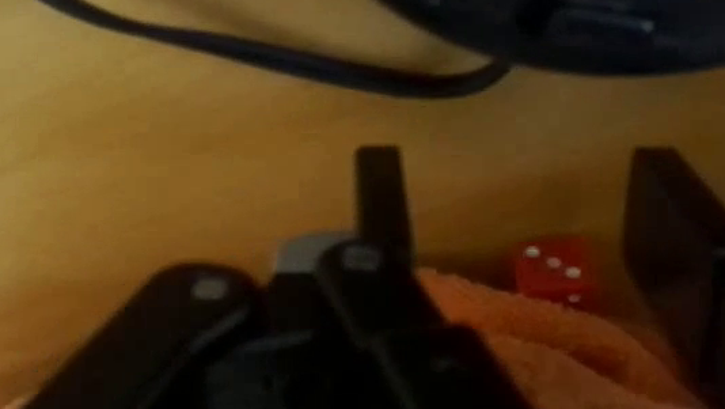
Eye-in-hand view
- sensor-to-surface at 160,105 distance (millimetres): 186
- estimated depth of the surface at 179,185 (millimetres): 200
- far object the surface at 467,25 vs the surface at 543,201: surface at 543,201
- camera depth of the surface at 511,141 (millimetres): 194
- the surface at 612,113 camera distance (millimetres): 190
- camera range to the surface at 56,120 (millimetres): 188
